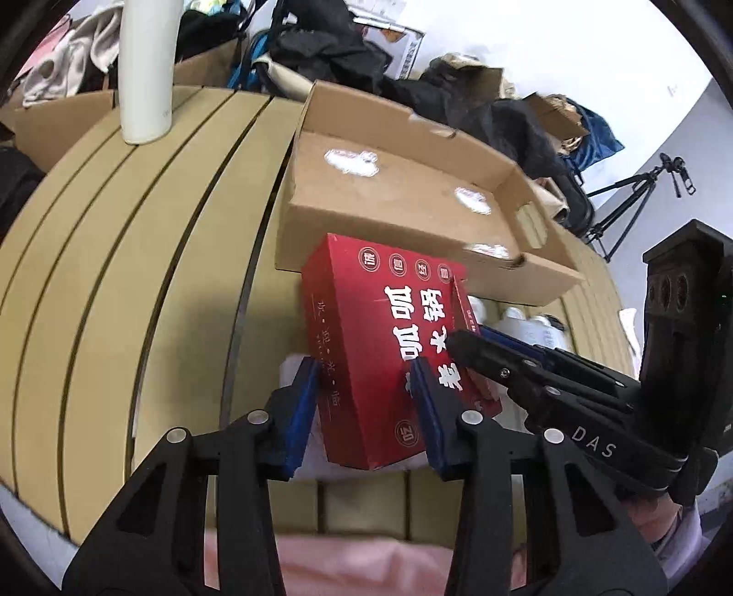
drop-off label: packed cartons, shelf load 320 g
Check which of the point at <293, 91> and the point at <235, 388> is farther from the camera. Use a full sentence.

Of the two, the point at <293, 91> and the point at <235, 388>, the farther is the point at <293, 91>.

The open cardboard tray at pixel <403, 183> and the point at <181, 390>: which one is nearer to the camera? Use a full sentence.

Out of the open cardboard tray at pixel <403, 183> and the point at <181, 390>, closest to the camera is the point at <181, 390>.

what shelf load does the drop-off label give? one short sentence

the label gives a shelf load of 320 g.

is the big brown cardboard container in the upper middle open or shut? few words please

open at the top

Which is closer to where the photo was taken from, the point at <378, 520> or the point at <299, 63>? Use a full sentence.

Of the point at <378, 520> and the point at <299, 63>, the one in front from the camera's view is the point at <378, 520>.

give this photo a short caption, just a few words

gripper at a red box on a slatted table

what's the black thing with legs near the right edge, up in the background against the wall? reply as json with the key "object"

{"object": "tripod"}

